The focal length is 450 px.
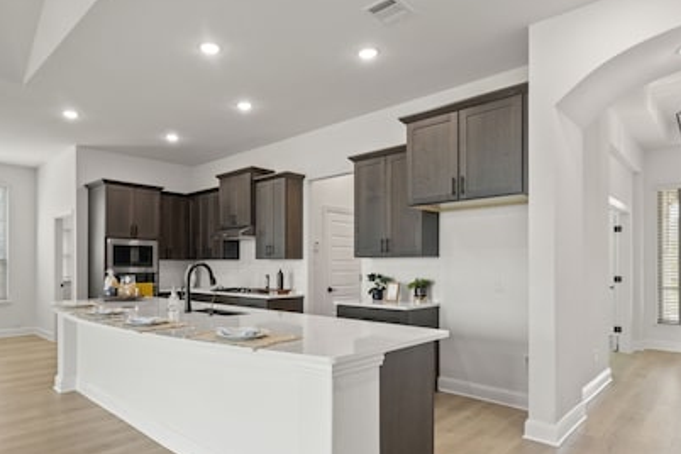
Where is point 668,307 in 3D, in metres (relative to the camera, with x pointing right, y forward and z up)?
(4.52, 6.72, -1.18)

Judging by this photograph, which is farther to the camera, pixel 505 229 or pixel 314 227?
pixel 314 227

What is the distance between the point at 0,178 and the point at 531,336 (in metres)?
8.22

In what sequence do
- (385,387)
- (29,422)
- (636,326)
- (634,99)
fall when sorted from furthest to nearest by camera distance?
(636,326), (634,99), (29,422), (385,387)

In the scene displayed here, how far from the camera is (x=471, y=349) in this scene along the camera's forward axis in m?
4.28

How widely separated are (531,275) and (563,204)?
21.6 inches

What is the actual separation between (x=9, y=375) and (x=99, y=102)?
3151 millimetres

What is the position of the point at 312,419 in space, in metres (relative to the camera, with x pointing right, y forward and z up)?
(-0.12, 1.75, -0.79)

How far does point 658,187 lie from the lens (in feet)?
22.7

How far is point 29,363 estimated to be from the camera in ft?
16.5

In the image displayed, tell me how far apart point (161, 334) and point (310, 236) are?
134 inches

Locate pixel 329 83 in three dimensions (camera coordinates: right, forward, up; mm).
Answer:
(-133, 4284, 1296)

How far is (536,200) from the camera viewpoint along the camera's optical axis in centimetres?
333

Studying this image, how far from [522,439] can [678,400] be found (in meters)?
2.02

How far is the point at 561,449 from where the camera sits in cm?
302

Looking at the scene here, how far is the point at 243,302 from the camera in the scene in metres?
5.56

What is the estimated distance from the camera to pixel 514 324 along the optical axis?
161 inches

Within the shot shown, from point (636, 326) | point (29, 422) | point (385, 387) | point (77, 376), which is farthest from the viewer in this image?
point (636, 326)

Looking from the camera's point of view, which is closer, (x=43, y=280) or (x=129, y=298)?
(x=129, y=298)

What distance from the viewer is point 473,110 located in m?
3.80

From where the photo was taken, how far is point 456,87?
448 cm

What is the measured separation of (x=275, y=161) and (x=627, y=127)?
4332 mm

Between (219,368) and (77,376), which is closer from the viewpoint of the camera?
(219,368)
